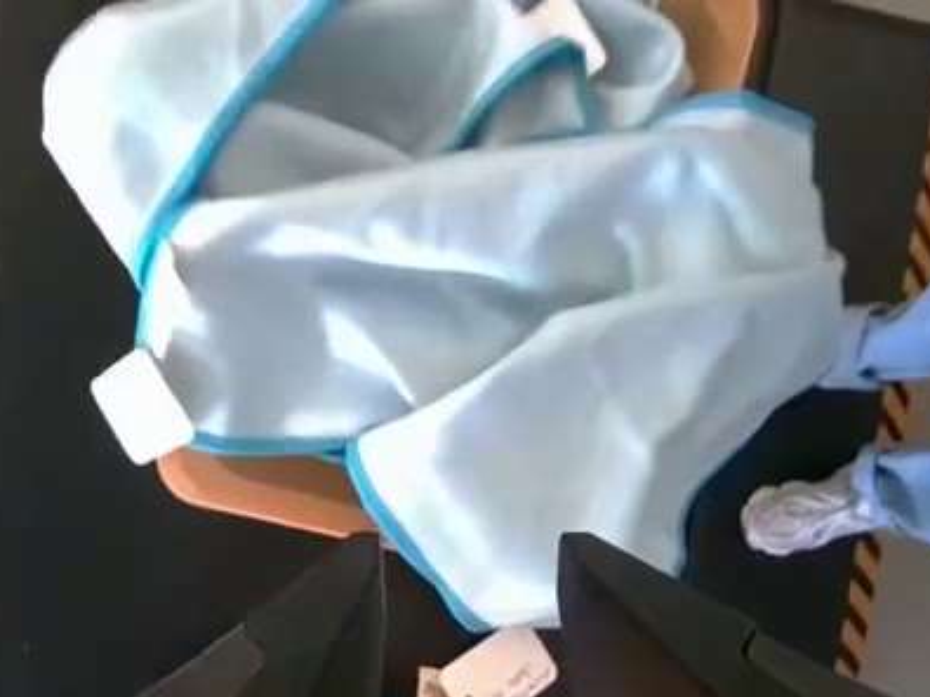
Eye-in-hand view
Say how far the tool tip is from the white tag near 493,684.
10.3 in
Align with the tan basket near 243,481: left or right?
left
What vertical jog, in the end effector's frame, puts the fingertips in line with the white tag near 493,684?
6.8 in down
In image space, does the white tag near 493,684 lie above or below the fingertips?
below
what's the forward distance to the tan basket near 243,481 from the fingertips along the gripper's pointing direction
6.9 in
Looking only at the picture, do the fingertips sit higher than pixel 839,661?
yes
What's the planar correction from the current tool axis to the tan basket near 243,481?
2.9 in to the left, 2.5 in down
